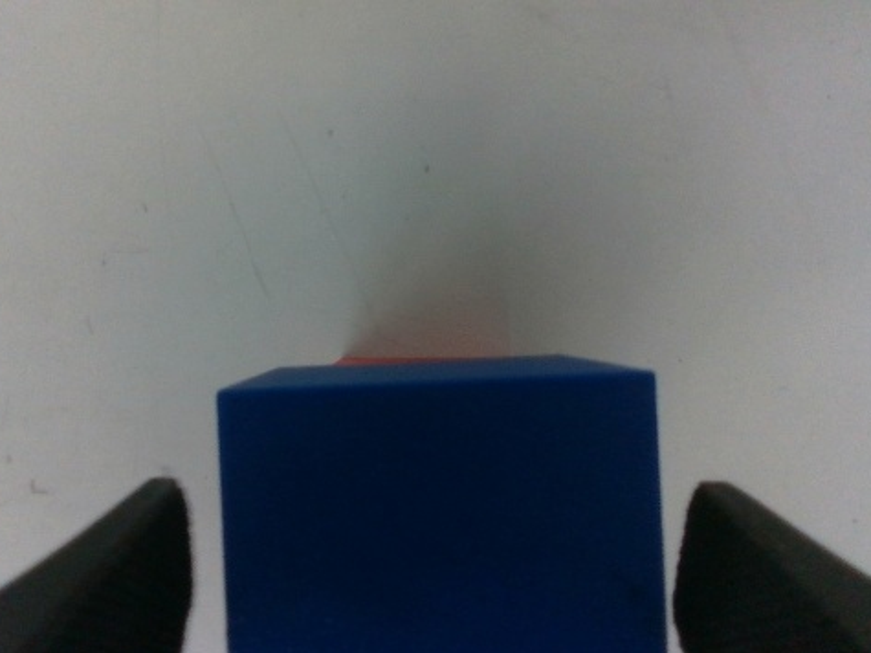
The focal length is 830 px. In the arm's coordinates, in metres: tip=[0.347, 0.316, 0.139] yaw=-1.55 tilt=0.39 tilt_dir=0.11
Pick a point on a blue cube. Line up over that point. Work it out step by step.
Blue cube: at (439, 505)
Going straight down, the gripper lands at: (428, 537)
Gap right in the image ≈ 0.002 m
Gap up in the image ≈ 0.005 m
Image right, in the arm's axes = (cos(yaw), sin(yaw)) = (cos(-1.55), sin(-1.55)) = (0.021, -1.000)
Image up, in the arm's axes = (-sin(yaw), cos(yaw)) = (1.000, 0.021)
Move = gap right * image right + gap up * image up = 0.002 * (0.021, -1.000) + 0.005 * (1.000, 0.021) = (0.005, -0.002) m
Target = tip + move = (0.347, 0.316) + (0.005, -0.002) = (0.352, 0.314) m
Length of the move = sqrt(0.005^2 + (-0.002)^2) = 0.005 m
Lined up already (within 0.02 m)? 0.005 < 0.02, so yes
